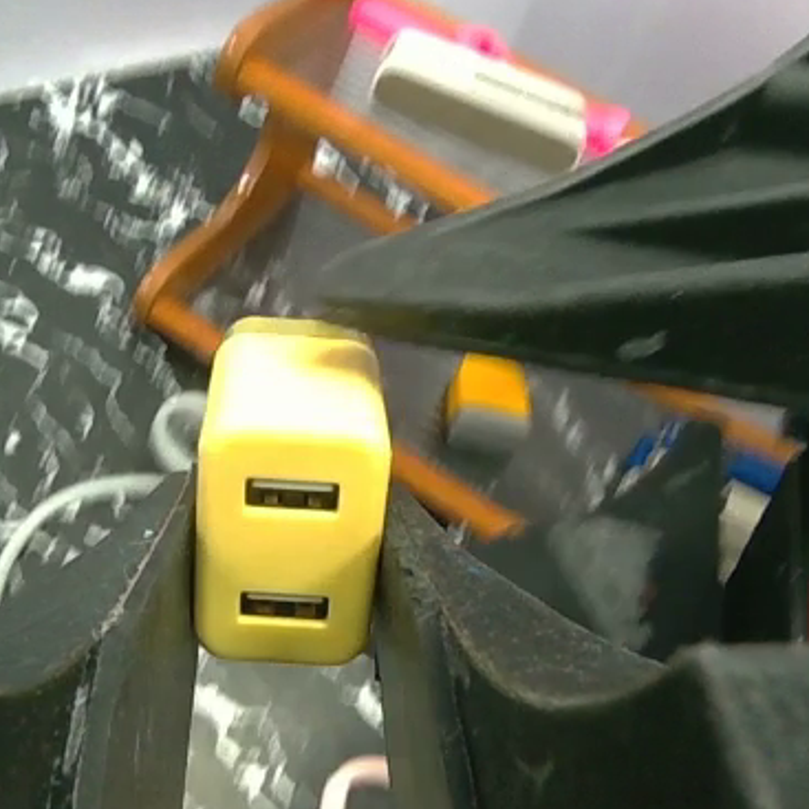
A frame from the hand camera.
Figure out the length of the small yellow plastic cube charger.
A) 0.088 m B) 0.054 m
B) 0.054 m
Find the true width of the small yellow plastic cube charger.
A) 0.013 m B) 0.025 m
B) 0.025 m
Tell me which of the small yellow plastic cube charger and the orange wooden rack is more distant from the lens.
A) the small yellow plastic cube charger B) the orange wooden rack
B) the orange wooden rack
